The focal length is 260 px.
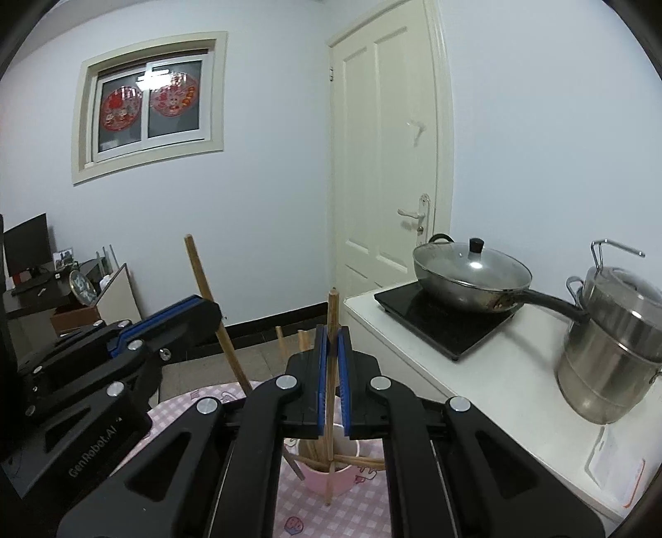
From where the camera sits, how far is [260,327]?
1.801m

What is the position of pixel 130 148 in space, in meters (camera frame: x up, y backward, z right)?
(0.752, -1.091, -1.230)

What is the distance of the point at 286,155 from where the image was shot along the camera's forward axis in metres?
1.497

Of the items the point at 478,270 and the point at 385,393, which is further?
the point at 478,270

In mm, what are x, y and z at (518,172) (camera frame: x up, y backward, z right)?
(296, -578, 571)

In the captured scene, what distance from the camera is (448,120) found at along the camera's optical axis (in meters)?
0.743

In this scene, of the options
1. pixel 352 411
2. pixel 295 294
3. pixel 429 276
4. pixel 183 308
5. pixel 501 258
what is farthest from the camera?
pixel 295 294

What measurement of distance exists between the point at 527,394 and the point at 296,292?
1.652 m

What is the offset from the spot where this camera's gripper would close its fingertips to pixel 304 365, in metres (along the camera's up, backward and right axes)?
(0.001, 0.039, -0.010)

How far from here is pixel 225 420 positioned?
0.214 ft

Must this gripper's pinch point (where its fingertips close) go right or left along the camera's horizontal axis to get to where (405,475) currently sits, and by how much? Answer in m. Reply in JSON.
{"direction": "right", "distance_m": 0.016}

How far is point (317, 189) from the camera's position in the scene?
166.7 centimetres

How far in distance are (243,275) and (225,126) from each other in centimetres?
96.9

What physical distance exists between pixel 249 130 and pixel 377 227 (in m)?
0.971

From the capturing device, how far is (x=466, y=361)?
442 millimetres

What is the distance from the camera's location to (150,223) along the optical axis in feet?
4.071

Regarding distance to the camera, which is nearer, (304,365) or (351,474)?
(304,365)

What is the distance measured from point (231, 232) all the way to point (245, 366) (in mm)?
841

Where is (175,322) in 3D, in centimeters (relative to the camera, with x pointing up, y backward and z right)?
(-2.4, -9.9, -7.0)

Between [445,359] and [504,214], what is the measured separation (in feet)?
1.703

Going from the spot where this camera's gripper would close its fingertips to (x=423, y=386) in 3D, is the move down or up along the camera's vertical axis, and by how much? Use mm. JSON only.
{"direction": "down", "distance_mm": 192}

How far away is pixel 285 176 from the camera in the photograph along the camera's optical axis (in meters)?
1.540

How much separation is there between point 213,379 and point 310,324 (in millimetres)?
831

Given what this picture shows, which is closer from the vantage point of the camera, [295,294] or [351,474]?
[351,474]

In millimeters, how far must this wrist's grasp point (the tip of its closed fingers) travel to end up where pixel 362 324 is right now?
503

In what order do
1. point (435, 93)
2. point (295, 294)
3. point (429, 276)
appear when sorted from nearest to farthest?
point (429, 276), point (435, 93), point (295, 294)

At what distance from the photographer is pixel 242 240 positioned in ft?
5.105
